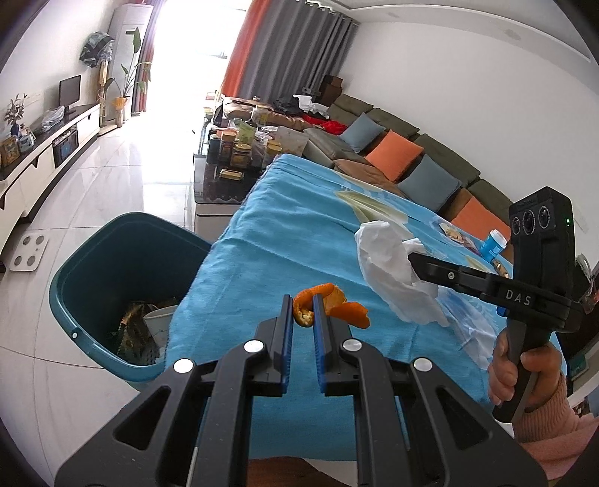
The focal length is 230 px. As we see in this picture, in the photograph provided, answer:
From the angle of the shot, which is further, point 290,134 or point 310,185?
point 290,134

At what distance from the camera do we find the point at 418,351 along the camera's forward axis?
0.617ft

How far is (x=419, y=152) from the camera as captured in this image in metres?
1.585

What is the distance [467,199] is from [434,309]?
158.8 cm

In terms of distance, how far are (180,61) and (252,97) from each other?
1.357m

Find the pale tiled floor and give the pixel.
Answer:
(93, 187)

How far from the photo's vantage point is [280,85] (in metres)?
2.936

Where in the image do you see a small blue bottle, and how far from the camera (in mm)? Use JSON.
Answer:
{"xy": [493, 245], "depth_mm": 428}

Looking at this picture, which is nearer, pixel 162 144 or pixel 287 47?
pixel 162 144

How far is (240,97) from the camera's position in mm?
2879

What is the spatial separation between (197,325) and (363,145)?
2228 mm

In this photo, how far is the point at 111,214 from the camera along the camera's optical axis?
41.12 inches

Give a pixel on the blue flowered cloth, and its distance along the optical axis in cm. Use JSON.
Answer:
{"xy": [299, 232], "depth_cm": 26.4}

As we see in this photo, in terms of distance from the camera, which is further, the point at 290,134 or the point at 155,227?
the point at 290,134

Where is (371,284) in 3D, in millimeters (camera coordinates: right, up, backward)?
(51, -32, -164)

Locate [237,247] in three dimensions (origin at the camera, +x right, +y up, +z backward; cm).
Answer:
(-6.1, -0.6, -21.3)

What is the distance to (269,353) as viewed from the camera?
79 mm

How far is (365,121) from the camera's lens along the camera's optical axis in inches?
80.72

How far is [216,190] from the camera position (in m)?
0.840

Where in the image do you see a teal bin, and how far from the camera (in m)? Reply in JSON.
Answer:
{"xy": [112, 285], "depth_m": 0.244}

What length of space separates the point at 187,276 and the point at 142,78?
346.1 cm

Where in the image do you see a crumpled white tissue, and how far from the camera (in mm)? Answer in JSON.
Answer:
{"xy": [389, 269], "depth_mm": 158}
